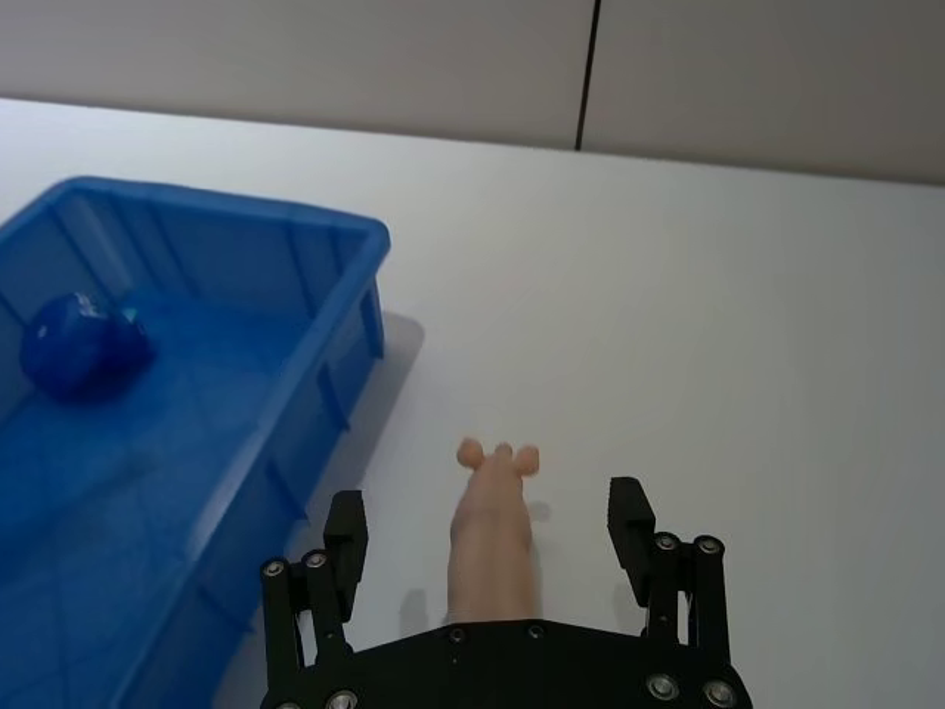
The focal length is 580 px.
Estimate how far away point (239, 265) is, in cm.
30.2
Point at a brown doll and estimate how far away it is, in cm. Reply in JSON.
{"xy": [490, 532], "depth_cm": 19.4}
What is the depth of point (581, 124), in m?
0.438
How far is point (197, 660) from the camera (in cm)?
18.7
